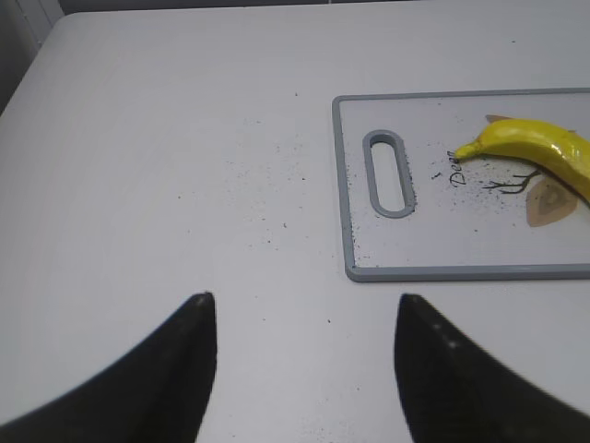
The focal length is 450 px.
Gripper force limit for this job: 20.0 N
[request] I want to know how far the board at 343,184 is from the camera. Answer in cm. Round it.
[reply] 43 cm or so.
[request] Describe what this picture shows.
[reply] Two dark, blurry gripper fingers reach over a white surface, where a yellow banana lies on a light cutting board with a grey rim and a handle slot.
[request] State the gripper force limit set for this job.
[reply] The gripper force limit is 20.0 N.
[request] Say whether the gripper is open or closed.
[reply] The gripper is open.
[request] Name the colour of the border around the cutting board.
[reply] The border is grey.
